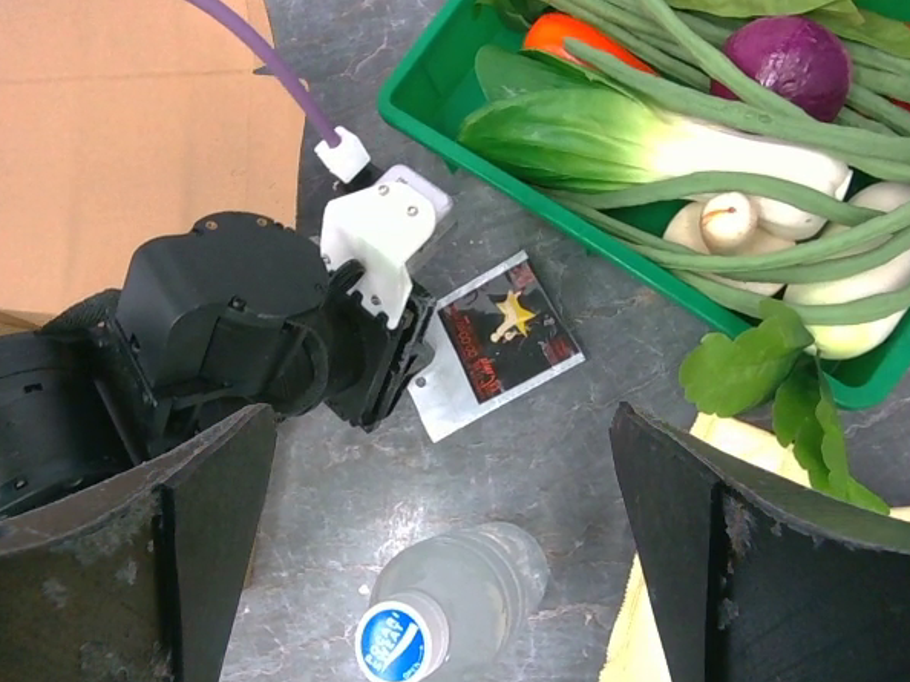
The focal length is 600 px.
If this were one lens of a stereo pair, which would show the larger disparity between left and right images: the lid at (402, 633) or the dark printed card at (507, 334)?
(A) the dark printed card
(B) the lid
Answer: B
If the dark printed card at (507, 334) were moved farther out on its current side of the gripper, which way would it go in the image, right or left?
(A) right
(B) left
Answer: A
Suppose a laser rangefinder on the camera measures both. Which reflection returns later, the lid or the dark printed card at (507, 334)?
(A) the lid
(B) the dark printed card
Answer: B
